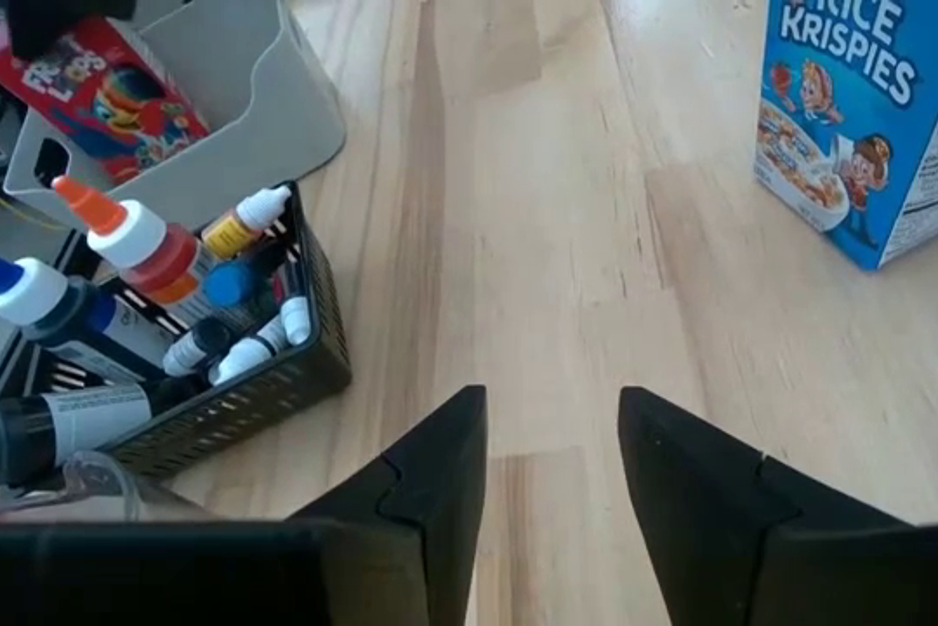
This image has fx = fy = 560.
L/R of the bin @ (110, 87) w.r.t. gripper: Left.
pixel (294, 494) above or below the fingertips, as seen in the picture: Below.
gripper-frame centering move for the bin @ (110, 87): Left 26.9 cm and up 7.3 cm.
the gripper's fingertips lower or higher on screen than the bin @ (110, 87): Lower.
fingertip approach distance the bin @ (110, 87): 29.5 cm.
